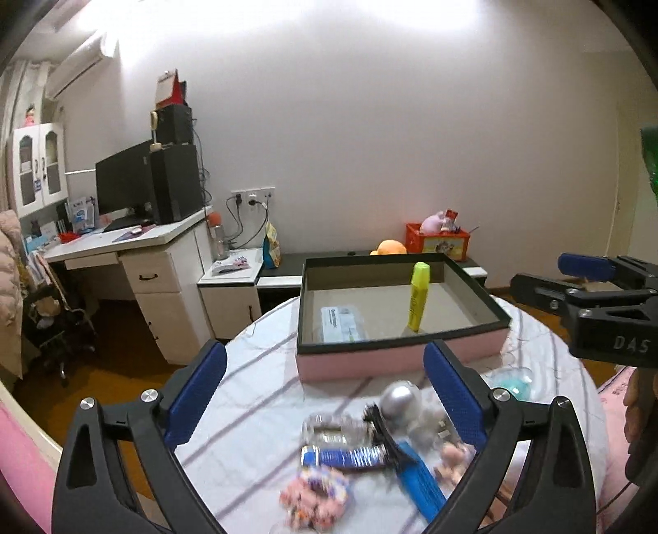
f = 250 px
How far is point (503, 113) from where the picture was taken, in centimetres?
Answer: 106.5 cm
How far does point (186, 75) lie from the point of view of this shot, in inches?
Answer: 37.9 in
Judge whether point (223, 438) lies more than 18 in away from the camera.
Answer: Nope
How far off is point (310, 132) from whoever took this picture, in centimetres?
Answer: 116.5 cm
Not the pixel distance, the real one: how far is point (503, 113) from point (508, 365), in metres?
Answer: 1.652 m
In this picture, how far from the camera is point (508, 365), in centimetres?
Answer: 25.5 cm
